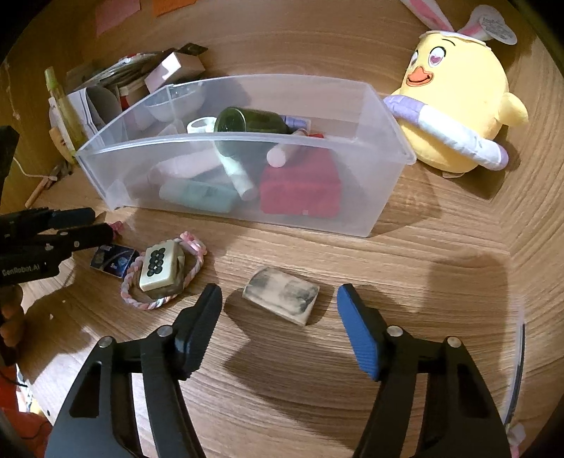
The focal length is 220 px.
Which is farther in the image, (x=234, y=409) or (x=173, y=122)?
(x=173, y=122)

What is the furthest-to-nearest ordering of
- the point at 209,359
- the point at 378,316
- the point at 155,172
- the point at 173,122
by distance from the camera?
1. the point at 173,122
2. the point at 155,172
3. the point at 209,359
4. the point at 378,316

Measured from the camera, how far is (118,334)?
109mm

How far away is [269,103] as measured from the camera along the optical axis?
221mm

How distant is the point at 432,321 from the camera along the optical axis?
0.356ft

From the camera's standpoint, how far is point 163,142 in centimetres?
10.8

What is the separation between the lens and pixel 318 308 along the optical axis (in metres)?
0.123

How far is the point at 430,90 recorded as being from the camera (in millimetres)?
132

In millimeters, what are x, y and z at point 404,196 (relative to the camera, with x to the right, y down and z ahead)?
(118, -35, 177)

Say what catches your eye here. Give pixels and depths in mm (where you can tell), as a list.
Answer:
- blue packet [114, 260]: 139 mm
- red box [300, 187]: 124 mm
- yellow chick plush [455, 106]
- green jar [247, 122]: 146 mm
- smudged eraser block [282, 294]: 118 mm
- clear plastic bin [384, 116]

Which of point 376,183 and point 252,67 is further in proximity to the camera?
point 252,67

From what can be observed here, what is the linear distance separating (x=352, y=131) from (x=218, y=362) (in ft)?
0.863

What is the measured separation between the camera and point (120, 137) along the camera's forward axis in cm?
16.8

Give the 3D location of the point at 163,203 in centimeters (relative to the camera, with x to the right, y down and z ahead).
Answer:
(-9.9, -2.6, 16.7)

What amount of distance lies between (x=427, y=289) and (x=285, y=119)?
8.58 inches

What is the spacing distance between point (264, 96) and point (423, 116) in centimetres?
17.1

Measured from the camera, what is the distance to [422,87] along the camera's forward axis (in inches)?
5.50

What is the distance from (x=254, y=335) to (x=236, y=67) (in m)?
0.364
